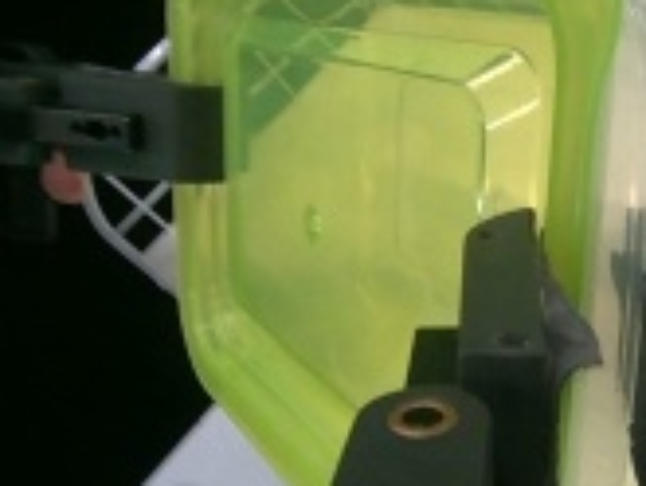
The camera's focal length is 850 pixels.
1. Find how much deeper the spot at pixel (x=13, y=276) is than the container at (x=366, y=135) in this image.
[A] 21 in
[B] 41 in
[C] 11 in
B
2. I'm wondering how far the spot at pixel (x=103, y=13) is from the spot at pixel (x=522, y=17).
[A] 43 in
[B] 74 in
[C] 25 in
A
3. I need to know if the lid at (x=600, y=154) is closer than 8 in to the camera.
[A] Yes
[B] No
A
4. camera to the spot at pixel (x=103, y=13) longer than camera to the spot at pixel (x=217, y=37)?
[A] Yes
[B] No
A
